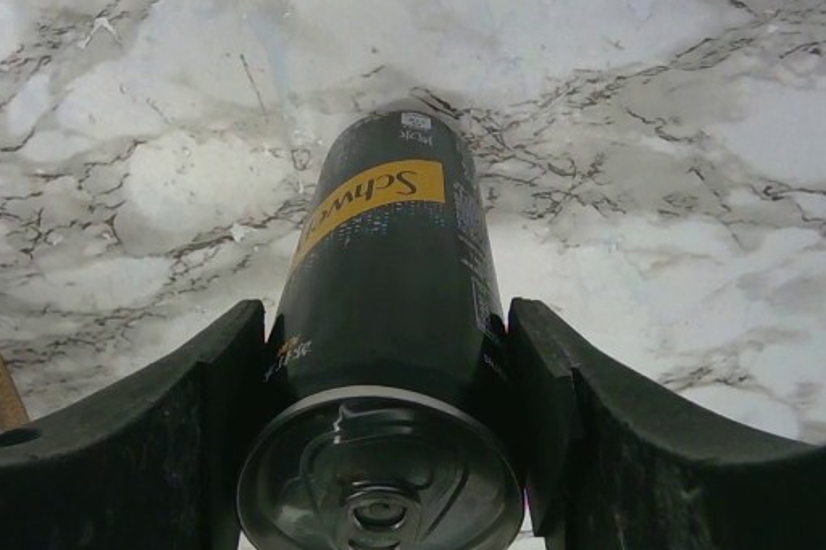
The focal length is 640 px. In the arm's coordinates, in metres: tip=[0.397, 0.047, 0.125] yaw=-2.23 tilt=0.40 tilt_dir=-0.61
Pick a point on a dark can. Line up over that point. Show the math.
Dark can: pixel (379, 481)
Going straight down, the gripper lands at: (388, 308)
Error right in the image ≈ 0.001 m
Error up in the image ≈ -0.007 m
Image right, in the arm's axes = (cos(yaw), sin(yaw)) = (cos(-2.23), sin(-2.23)) = (-0.612, -0.790)
Image up, in the arm's axes = (-sin(yaw), cos(yaw)) = (0.790, -0.612)
Move = error right × image right + error up × image up = 0.001 × (-0.612, -0.790) + (-0.007) × (0.790, -0.612) = (-0.006, 0.003) m
New position = tip + move = (0.397, 0.047) + (-0.006, 0.003) = (0.391, 0.050) m
Length of the move = √((-0.006)² + 0.003²) = 0.007 m
Already lined up (within 0.02 m)? 0.007 < 0.02, so yes
